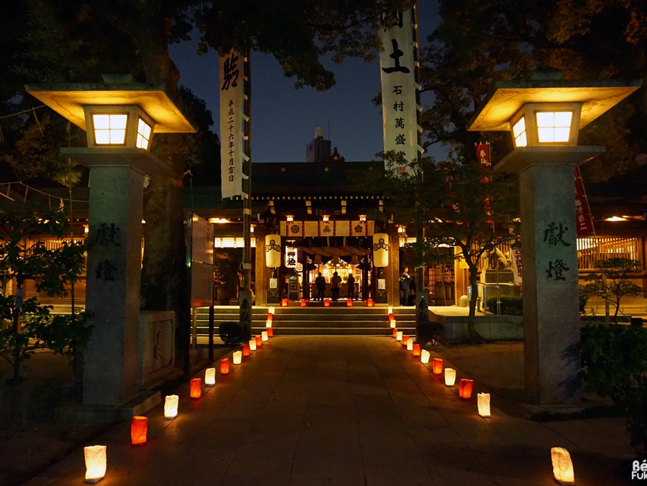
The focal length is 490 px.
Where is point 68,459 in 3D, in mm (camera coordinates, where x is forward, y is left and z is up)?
(5214, 2731, -2319)

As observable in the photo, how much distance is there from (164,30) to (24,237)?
19.7ft

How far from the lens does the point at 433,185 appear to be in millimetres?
13675

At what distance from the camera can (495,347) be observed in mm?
13882

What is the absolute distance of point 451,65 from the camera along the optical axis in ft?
64.1

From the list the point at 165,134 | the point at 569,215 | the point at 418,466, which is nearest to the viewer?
the point at 418,466

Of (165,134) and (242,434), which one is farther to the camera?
(165,134)

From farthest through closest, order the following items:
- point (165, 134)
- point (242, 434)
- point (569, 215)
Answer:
point (165, 134) > point (569, 215) > point (242, 434)

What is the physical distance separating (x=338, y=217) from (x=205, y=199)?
5767mm

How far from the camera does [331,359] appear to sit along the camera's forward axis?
12181 mm

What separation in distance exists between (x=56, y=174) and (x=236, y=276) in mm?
10786

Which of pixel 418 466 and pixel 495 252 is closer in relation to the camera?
pixel 418 466

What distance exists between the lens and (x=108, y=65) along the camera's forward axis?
12560mm

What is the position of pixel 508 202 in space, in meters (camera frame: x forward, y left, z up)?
(13.23, -5.00, 1.09)

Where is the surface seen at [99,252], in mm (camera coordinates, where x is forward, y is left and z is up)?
(6930, 3195, -132)

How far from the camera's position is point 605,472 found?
187 inches

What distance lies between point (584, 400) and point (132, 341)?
6.57 metres

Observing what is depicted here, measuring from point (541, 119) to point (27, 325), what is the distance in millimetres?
7647

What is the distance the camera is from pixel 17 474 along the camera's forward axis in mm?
4872

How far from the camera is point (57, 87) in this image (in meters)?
6.67

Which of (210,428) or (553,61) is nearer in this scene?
(210,428)

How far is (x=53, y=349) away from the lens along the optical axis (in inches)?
238

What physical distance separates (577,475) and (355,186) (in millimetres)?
12959
